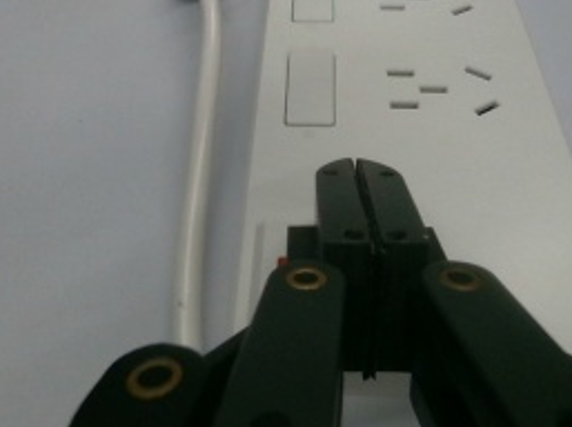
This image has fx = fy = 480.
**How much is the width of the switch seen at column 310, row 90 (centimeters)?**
1.4 cm.

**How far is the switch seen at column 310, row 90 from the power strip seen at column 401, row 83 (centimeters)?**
2.7 cm.

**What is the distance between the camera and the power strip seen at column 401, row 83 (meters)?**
0.141 m.

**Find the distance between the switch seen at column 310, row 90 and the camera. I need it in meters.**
0.140 m.

